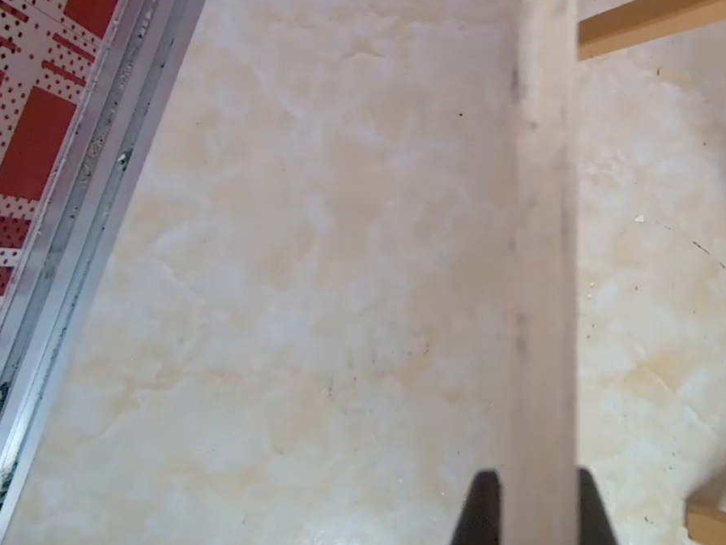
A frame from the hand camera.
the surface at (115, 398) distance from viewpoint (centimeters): 39.8
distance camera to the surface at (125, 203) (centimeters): 39.9
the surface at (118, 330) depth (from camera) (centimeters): 39.8
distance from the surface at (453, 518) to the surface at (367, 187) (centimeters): 20.0
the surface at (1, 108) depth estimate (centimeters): 40.1
